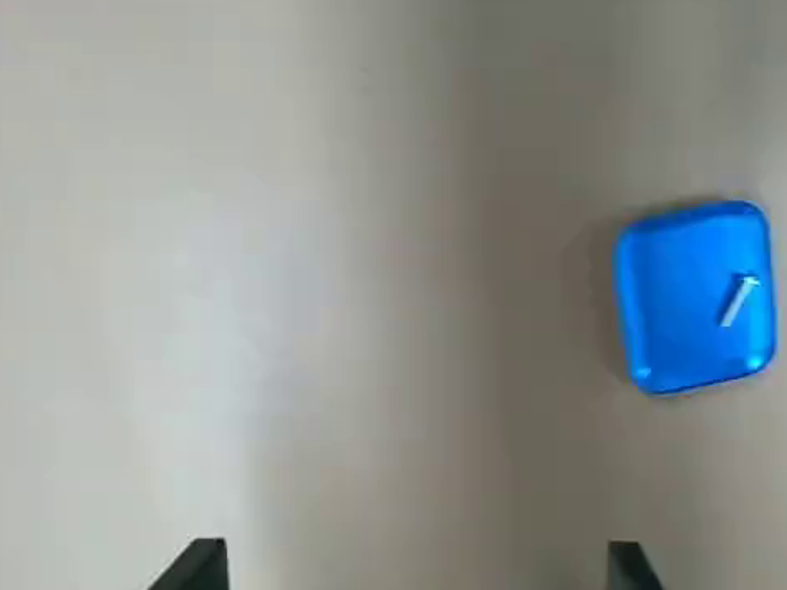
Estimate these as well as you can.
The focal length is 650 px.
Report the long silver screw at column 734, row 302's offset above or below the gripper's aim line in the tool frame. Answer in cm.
up by 4.6 cm

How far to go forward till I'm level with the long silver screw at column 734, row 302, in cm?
22.0 cm

